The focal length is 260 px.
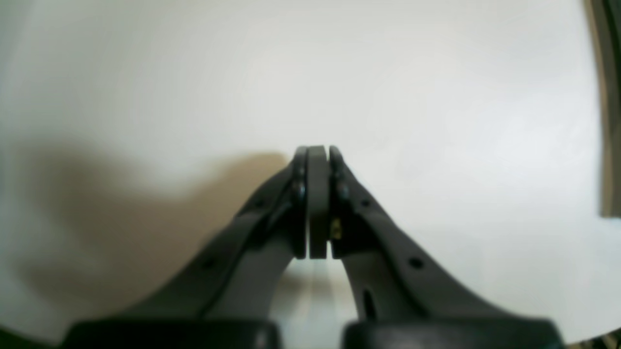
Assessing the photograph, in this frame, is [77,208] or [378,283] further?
[77,208]

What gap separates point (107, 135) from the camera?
163 mm

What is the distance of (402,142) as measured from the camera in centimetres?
14.9

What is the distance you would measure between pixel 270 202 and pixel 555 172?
0.156 m

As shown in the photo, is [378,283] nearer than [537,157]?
Yes

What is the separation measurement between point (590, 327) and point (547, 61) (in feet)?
0.489

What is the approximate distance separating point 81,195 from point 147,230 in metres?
0.050

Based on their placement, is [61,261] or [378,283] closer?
[378,283]

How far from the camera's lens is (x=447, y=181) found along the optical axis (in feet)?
0.486

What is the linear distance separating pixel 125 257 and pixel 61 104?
105mm

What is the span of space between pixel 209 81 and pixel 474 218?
0.172m

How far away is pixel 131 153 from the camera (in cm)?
16.2

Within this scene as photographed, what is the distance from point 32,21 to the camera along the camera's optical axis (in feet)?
0.535

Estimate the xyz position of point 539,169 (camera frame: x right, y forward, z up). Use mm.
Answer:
(122, 143, 4)

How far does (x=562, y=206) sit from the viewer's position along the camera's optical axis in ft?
0.468

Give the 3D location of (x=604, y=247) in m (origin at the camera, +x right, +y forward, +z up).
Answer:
(0.158, 0.141, -0.039)

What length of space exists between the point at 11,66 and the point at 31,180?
0.075m

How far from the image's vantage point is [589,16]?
137 millimetres

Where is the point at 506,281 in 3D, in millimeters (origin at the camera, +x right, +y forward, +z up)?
(107, 147, -59)

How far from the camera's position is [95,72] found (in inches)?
6.35

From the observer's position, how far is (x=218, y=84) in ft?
0.509
